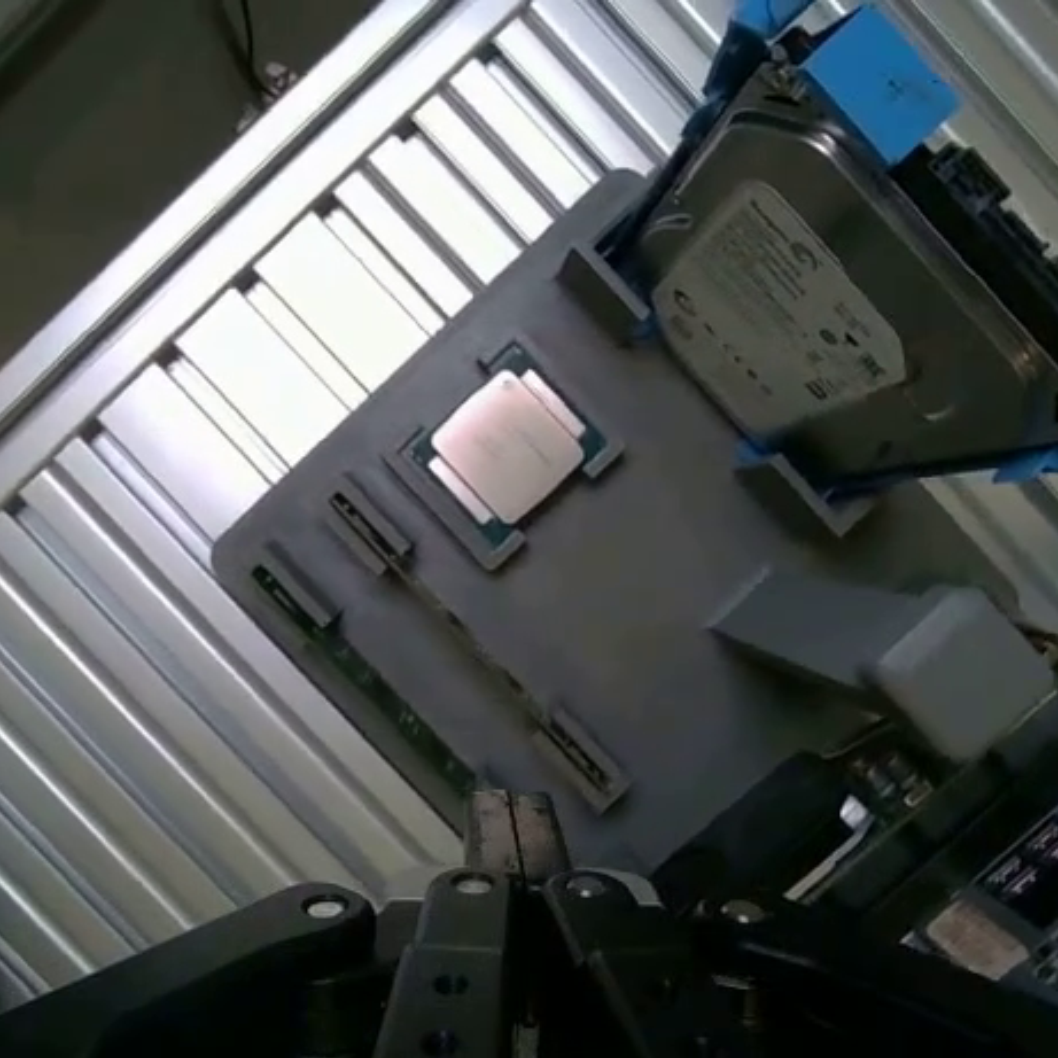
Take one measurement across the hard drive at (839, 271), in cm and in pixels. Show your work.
Real size ≈ 10.0 cm
Endpoints: (711, 132), (1009, 455)
Size in pixels = √((1009 − 711)² + (455 − 132)²) = 439 px
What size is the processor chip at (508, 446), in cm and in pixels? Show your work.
Real size ≈ 4.9 cm
Endpoints: (457, 498), (558, 397)
Size in pixels = √((558 − 457)² + (498 − 397)²) = 143 px
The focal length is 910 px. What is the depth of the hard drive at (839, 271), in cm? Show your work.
Depth = focal length × real size / size in pixels = 910 × 10.0 / 439 = 20.7 cm
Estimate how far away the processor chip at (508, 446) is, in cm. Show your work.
Depth = focal length × real size / size in pixels = 910 × 4.9 / 143 = 31.2 cm
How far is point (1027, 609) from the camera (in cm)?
33.2
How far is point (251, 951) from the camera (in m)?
0.093
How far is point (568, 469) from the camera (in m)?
0.309
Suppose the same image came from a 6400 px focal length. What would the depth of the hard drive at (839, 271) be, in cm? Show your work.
Depth = focal length × real size / size in pixels = 6400 × 10.0 / 439 = 145.8 cm
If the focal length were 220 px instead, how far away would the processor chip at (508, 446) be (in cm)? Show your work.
Depth = focal length × real size / size in pixels = 220 × 4.9 / 143 = 7.5 cm
